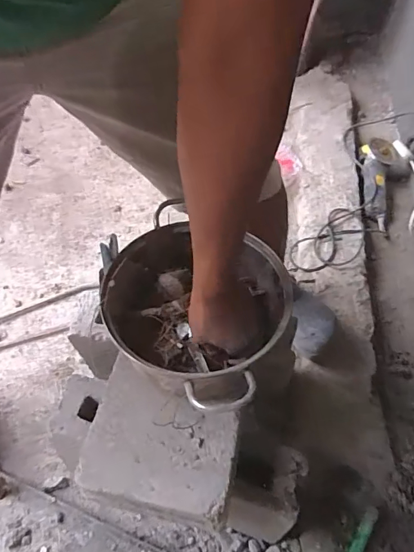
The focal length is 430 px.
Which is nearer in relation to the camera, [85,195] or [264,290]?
[264,290]

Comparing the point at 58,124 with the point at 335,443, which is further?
the point at 58,124

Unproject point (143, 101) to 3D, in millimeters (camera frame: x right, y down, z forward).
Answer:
(-75, -207, 527)

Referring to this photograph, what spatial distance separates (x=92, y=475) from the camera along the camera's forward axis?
20.71 inches

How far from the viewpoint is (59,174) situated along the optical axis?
51.66 inches

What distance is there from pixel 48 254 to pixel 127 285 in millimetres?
622

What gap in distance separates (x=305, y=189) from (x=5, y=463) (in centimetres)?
96.8

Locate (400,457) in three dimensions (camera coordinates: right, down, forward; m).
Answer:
(0.372, 0.349, 0.802)

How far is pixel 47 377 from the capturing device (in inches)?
36.12

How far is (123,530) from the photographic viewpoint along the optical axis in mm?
719

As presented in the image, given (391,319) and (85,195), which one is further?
(85,195)

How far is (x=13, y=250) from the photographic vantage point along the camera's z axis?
112.3cm

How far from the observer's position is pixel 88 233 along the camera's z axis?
3.862 ft

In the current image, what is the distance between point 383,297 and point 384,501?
50.3 cm

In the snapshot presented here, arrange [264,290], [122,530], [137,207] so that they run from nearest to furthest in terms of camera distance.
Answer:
[264,290]
[122,530]
[137,207]

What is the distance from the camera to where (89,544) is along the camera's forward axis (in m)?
0.696

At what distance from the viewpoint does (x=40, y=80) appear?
19.14 inches

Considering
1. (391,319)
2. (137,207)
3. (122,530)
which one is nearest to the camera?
(122,530)

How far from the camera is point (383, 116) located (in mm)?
1562

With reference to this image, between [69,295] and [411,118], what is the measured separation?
46.64 inches

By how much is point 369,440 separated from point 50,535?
58.9 centimetres

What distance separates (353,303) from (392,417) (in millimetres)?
262

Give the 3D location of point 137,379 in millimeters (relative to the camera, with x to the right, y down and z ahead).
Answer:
(-94, 143, 594)
